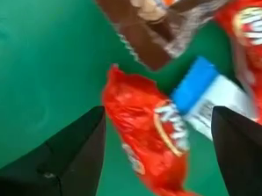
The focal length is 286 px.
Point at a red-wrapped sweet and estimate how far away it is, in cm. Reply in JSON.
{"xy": [145, 127], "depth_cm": 13.5}
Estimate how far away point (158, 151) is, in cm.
13.6
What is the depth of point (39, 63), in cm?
14.0
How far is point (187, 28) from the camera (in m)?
0.117
